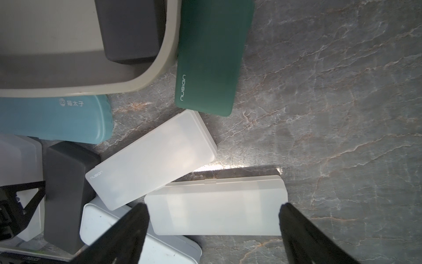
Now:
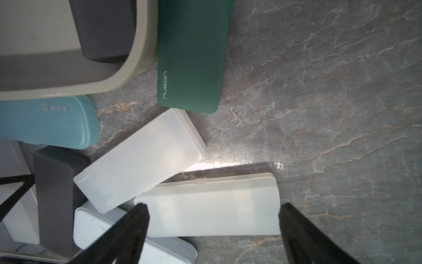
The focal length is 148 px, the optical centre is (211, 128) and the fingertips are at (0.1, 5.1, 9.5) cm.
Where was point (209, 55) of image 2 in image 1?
[227, 61]
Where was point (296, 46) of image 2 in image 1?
[308, 56]
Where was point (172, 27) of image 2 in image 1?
[193, 33]
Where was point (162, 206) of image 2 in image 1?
[171, 205]
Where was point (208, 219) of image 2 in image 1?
[216, 218]
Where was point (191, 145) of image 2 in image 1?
[204, 146]
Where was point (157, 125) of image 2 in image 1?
[171, 125]
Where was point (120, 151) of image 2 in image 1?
[134, 150]
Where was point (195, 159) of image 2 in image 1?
[207, 160]
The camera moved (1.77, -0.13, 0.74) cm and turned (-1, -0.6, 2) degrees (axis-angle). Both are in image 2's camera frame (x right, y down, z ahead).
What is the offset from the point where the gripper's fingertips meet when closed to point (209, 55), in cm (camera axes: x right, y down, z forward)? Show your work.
Same point in image 1: (227, 61)
Lens distortion: small
Without the rotation = (227, 61) rotated by (1, 0.6, -2) degrees = (226, 57)
Parallax in x = 226 − 209 = 17 px
Pixels from centre = 226 − 211 = 15 px
Depth = (focal length × move right − pixels from centre × move ahead) / parallax = (148 × 1.77 − 15 × 0.74) / 17 = (261.96 − 11.1) / 17 = 250.86 / 17 = 14.8 cm
Right of the camera ≈ -0.2 cm
Down from the camera ≈ -6.8 cm
From the fingertips = (right, down, depth) − fingertips = (-0.2, -6.8, 14.8) − (0.1, 5.1, 9.5) = (-0.3, -11.9, 5.3) cm
Is that point where the fingertips would close? no
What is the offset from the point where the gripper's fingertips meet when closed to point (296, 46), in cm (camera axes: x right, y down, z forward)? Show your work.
Same point in image 1: (308, 56)
Lens distortion: small
Without the rotation = (308, 56) rotated by (1, 0.6, -2) degrees = (308, 49)
Parallax in x = 308 − 296 = 12 px
Pixels from centre = 308 − 211 = 97 px
Depth = (focal length × move right − pixels from centre × move ahead) / parallax = (148 × 1.77 − 97 × 0.74) / 12 = (261.96 − 71.78) / 12 = 190.18 / 12 = 15.8 cm
Right of the camera ≈ 9.1 cm
Down from the camera ≈ -8.2 cm
From the fingertips = (right, down, depth) − fingertips = (9.1, -8.2, 15.8) − (0.1, 5.1, 9.5) = (9.0, -13.3, 6.3) cm
Is that point where the fingertips would close? no
